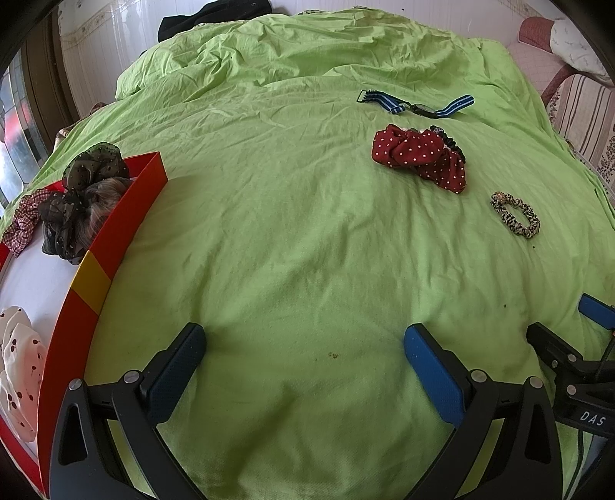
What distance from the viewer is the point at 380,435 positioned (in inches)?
2.72

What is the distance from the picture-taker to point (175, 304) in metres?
0.106

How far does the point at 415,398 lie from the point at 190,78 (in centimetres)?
55.7

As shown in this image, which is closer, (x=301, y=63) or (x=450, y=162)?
(x=450, y=162)

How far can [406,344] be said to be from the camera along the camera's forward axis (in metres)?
0.094

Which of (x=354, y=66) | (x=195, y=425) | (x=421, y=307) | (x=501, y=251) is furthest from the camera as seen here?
(x=354, y=66)

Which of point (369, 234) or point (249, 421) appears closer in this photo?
point (249, 421)

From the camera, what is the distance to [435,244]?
0.132 m

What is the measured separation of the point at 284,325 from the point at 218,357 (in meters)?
0.033

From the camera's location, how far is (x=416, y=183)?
166mm

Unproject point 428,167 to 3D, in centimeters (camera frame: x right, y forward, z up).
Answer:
(9.9, 16.2, 7.2)

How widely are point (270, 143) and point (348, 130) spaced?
8.4 cm

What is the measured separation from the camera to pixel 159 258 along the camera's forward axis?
12.5cm

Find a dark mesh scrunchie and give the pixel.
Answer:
(82, 192)

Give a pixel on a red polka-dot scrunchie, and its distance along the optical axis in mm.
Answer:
(421,153), 146 mm

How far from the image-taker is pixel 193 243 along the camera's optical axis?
0.132 meters

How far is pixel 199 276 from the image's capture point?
0.118m

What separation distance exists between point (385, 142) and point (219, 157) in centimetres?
14.4

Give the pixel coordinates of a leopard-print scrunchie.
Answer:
(515, 214)

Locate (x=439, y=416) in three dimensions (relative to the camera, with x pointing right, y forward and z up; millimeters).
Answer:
(56, 70, -67)

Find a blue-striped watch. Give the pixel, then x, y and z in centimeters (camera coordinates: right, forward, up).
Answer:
(417, 108), at (18.2, 30.0, 24.3)

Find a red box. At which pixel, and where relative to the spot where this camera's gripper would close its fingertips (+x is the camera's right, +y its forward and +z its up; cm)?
(112, 246), offset (-12.0, -2.0, 4.2)
